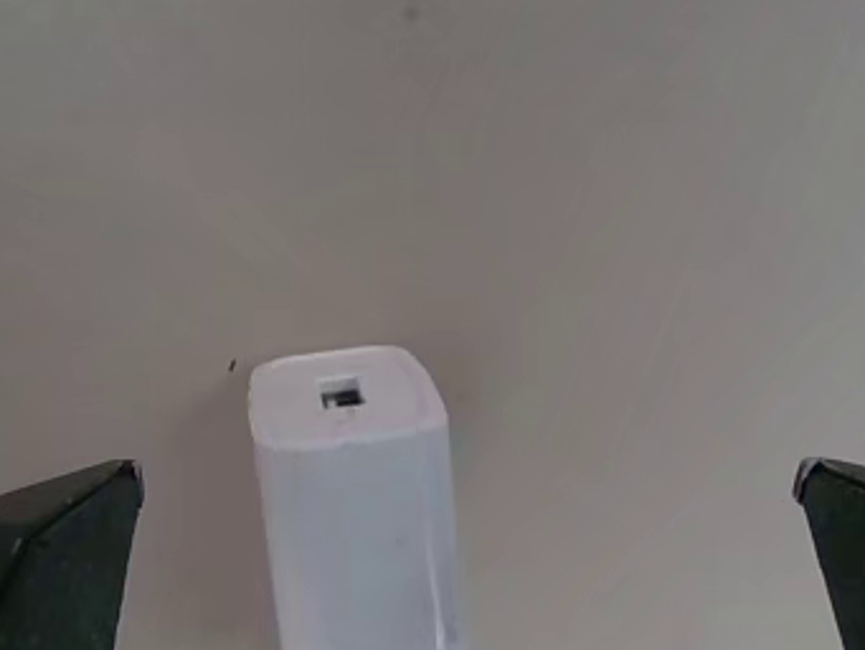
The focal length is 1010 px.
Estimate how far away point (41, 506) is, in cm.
8.4
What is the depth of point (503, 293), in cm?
13.7
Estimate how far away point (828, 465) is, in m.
0.100
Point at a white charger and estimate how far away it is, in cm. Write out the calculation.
Location: (353, 567)
Edge pixels: (272, 580), (459, 555)
Apparent span = √((459 - 272)² + (580 - 555)²) = 189 px
Physical span ≈ 2.2 cm
Depth = focal length × physical span / apparent span = 1010 × 2.2 / 189 = 11.8 cm
